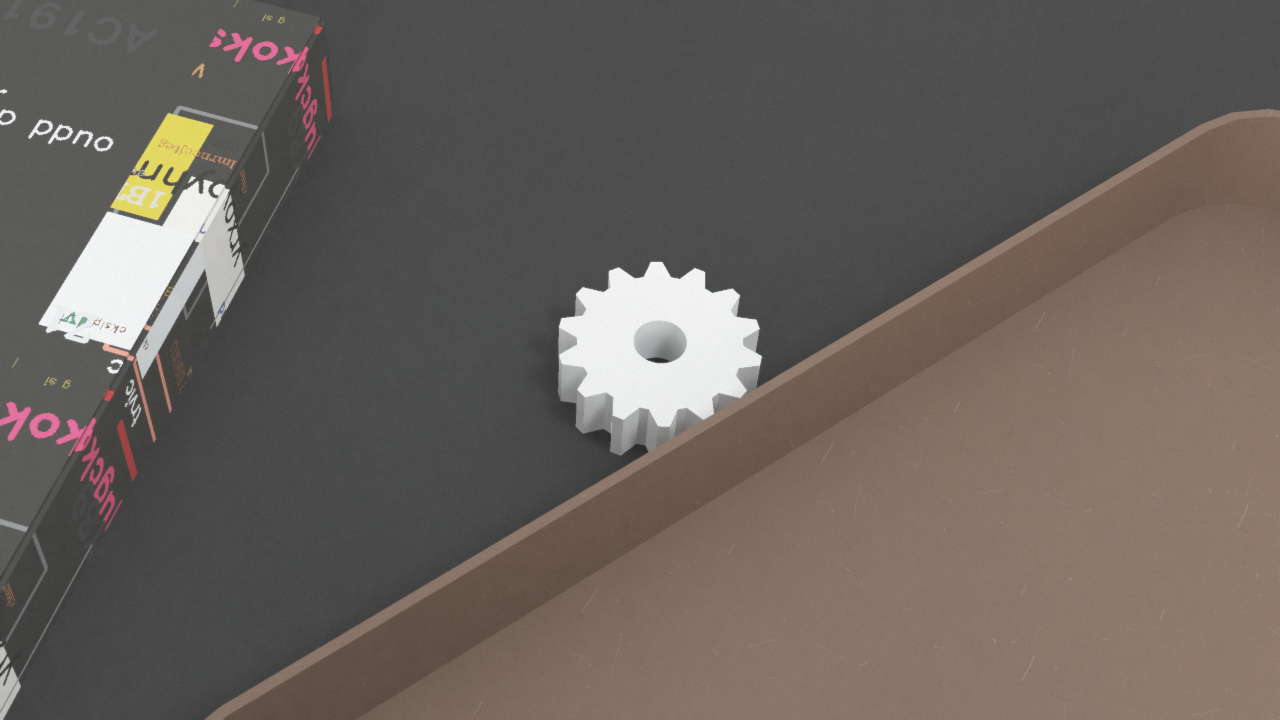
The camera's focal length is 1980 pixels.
* **the gear seen at (654,330) depth value:** 40.2cm.
* **the spot at pixel (1053,400) depth:** 40.5cm.
* **camera depth of the spot at pixel (725,293):** 40.4cm.
* **the spot at pixel (231,155) distance from viewpoint:** 39.8cm.
* **camera depth of the spot at pixel (1070,443):** 39.8cm.
* **depth excess of the spot at pixel (1277,5) over the spot at pixel (191,659):** 11.9cm.
